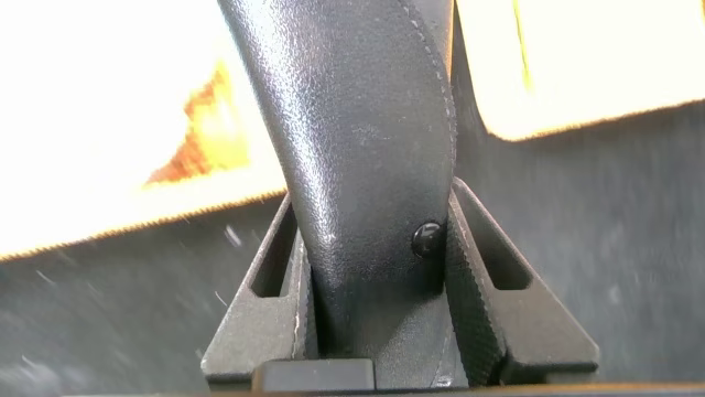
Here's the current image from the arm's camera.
what is distance of the spot at [434, 320] to the camera -> 106 millimetres
What's the range from the camera to the spot at [175, 218]? -> 235 millimetres
Camera distance of the spot at [689, 247]? -> 285 millimetres
Where along the depth axis is the spot at [327, 200], counting from the camera? -> 82 millimetres
Is the distance from the camera to the spot at [632, 106] smaller than the distance from the camera to the spot at [56, 211]? True or false? -> False
Is the spot at [578, 56] more distant from the camera than 500 millimetres? True or false? -> False
Q: distance between the spot at [175, 218] and the spot at [434, 320]? -> 191 millimetres
